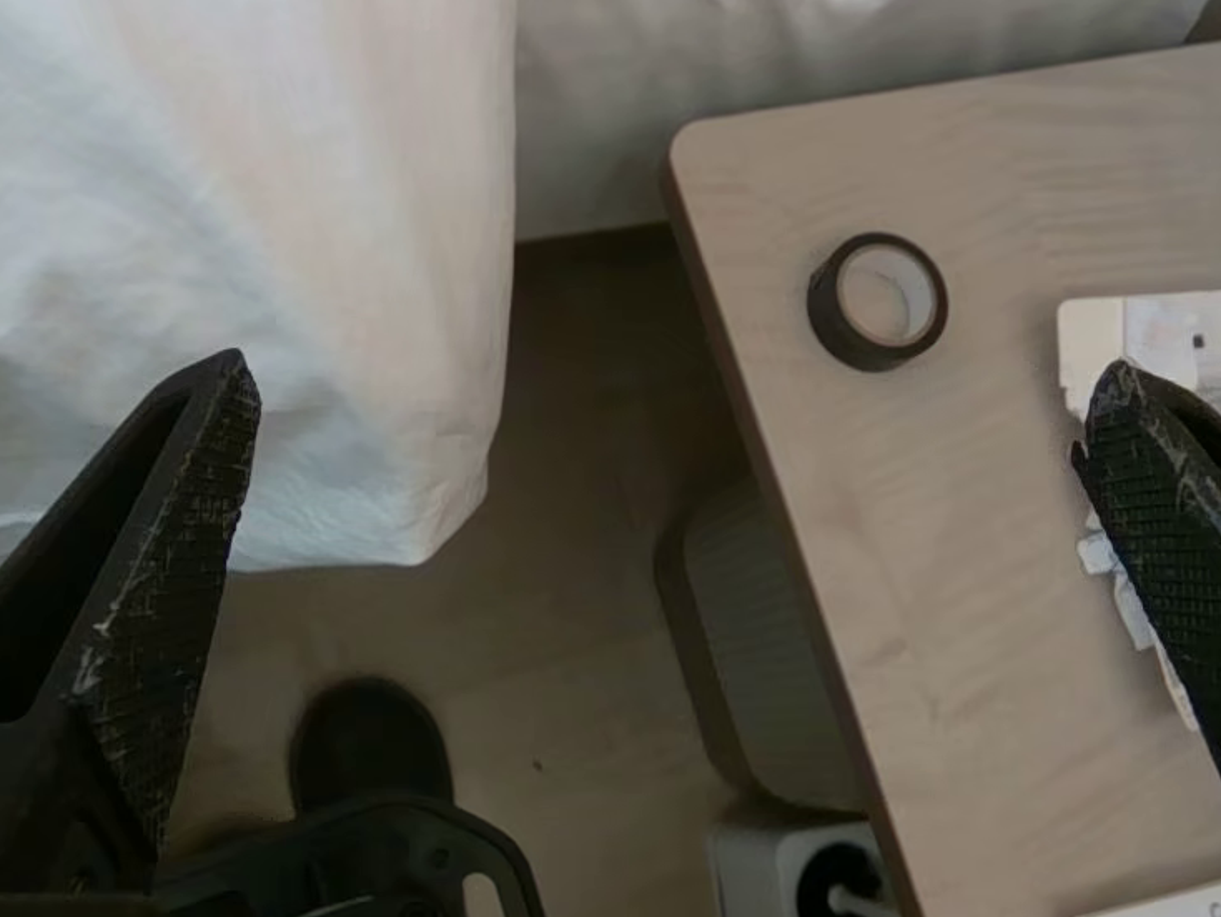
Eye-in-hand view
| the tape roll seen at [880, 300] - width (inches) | 2.3 |
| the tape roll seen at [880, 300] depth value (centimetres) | 45.4 |
